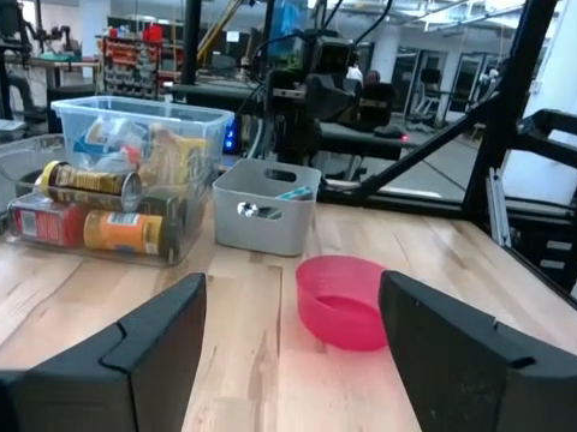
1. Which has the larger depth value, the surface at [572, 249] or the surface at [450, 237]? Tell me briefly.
The surface at [572, 249] is further.
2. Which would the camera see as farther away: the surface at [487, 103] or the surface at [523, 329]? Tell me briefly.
I think the surface at [487, 103].
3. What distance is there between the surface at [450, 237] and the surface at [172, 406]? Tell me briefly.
Looks like 66.8 centimeters.
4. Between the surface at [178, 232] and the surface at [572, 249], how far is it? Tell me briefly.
Best guess: 78.8 centimeters.
